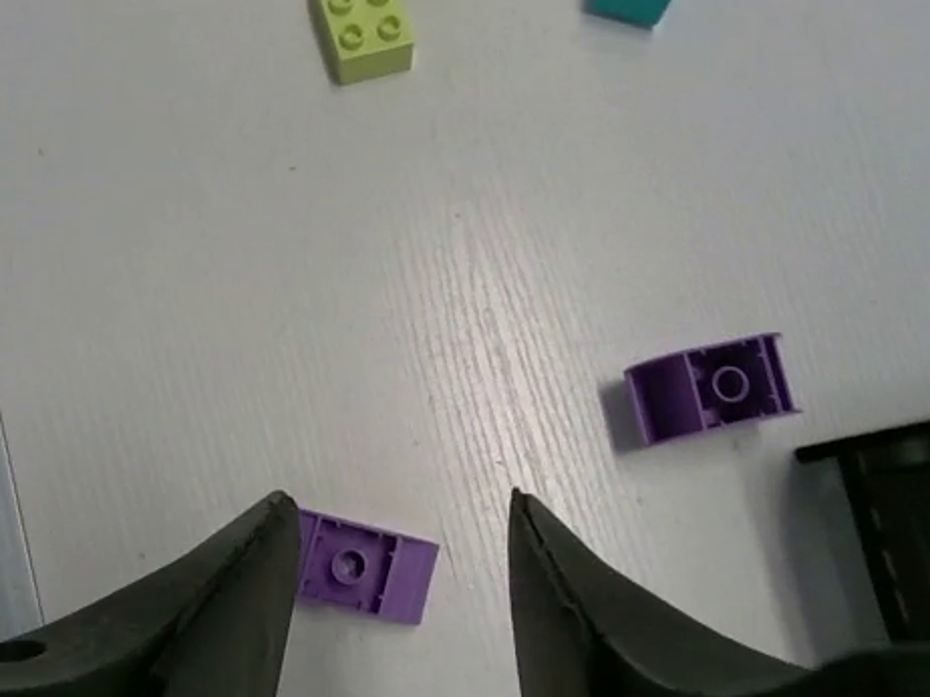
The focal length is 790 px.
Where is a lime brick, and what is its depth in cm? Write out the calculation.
Position in the image: (365, 29)
Edges: (320, 35), (404, 14)
Size in pixels = √((404 − 320)² + (35 − 14)²) = 87 px
Real size ≈ 3.6 cm
Depth = focal length × real size ÷ size in pixels = 790 × 3.6 ÷ 87 = 32.7 cm
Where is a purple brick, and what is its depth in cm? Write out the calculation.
Position in the image: (365, 569)
Edges: (350, 606), (370, 528)
Size in pixels = √((370 − 350)² + (606 − 528)²) = 81 px
Real size ≈ 3.0 cm
Depth = focal length × real size ÷ size in pixels = 790 × 3.0 ÷ 81 = 29.3 cm
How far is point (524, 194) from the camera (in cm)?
33.7
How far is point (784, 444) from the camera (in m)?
0.331
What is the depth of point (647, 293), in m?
0.336
